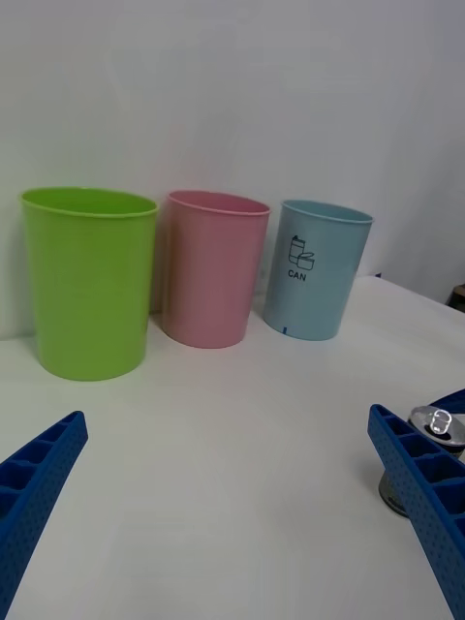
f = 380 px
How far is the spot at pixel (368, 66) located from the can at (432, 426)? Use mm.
~683 mm
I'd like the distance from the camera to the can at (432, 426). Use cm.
~32.6 cm
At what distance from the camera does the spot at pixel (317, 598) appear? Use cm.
~28.7 cm
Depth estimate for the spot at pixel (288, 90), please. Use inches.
~24.8 in
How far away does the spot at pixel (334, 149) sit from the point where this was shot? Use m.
~0.751 m
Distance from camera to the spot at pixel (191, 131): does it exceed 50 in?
Nope
